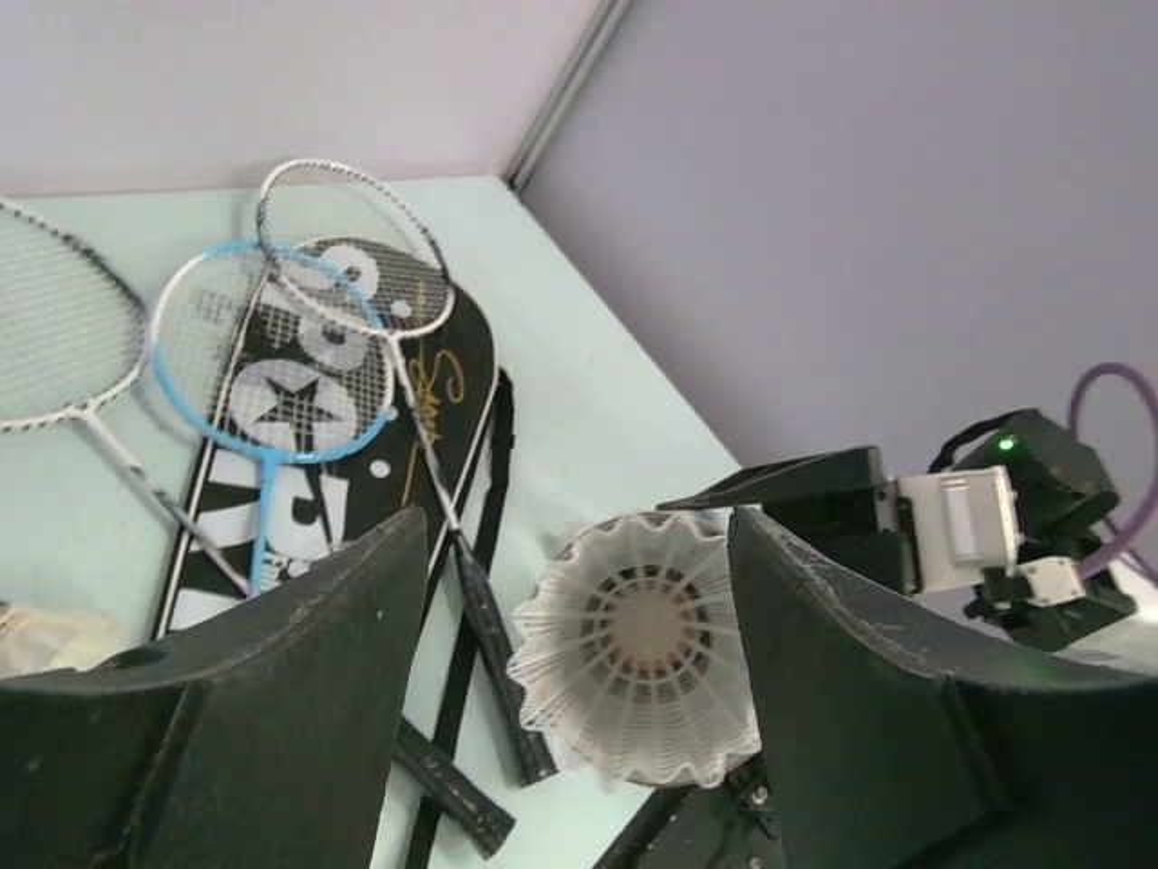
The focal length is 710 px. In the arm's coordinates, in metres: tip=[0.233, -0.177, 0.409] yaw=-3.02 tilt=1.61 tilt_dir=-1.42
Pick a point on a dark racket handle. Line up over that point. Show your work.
Dark racket handle: at (464, 804)
Going straight down, the gripper lands: below the image
Gap right in the image ≈ 0.120 m
Gap up in the image ≈ 0.046 m
Image right, in the arm's axes = (cos(yaw), sin(yaw)) = (cos(-3.02), sin(-3.02)) = (-0.993, -0.121)
Image up, in the arm's axes = (-sin(yaw), cos(yaw)) = (0.121, -0.993)
Move = gap right × image right + gap up × image up = 0.120 × (-0.993, -0.121) + 0.046 × (0.121, -0.993) = (-0.114, -0.060) m
Goal = tip + move = (0.233, -0.177) + (-0.114, -0.060) = (0.119, -0.237) m
Length of the move = √((-0.114)² + (-0.060)²) = 0.129 m
Lined up already (within 0.02 m)? 0.129 ≥ 0.02, so no
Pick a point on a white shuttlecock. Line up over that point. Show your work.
White shuttlecock: at (628, 665)
Going straight down, the gripper lands: below the image
Gap right in the image ≈ 0.040 m
Gap up in the image ≈ -0.006 m, ignoring height (the point only appears above the landing spot because of the viewpoint)
Image right, in the arm's axes = (cos(yaw), sin(yaw)) = (cos(-3.02), sin(-3.02)) = (-0.993, -0.121)
Image up, in the arm's axes = (-sin(yaw), cos(yaw)) = (0.121, -0.993)
Move = gap right × image right + gap up × image up = 0.040 × (-0.993, -0.121) + (-0.006) × (0.121, -0.993) = (-0.040, 0.001) m
Goal = tip + move = (0.233, -0.177) + (-0.040, 0.001) = (0.193, -0.176) m
Length of the move = √((-0.040)² + 0.001²) = 0.040 m
Lined up already (within 0.02 m)? 0.040 ≥ 0.02, so no
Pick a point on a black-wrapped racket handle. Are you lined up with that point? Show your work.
Black-wrapped racket handle: at (532, 755)
Going straight down, the gripper lands: below the image
Gap right in the image ≈ 0.174 m
Gap up in the image ≈ 0.089 m
Image right, in the arm's axes = (cos(yaw), sin(yaw)) = (cos(-3.02), sin(-3.02)) = (-0.993, -0.121)
Image up, in the arm's axes = (-sin(yaw), cos(yaw)) = (0.121, -0.993)
Move = gap right × image right + gap up × image up = 0.174 × (-0.993, -0.121) + 0.089 × (0.121, -0.993) = (-0.162, -0.109) m
Goal = tip + move = (0.233, -0.177) + (-0.162, -0.109) = (0.071, -0.286) m
Length of the move = √((-0.162)² + (-0.109)²) = 0.195 m
Lined up (within 0.02 m)? 0.195 ≥ 0.02, so no
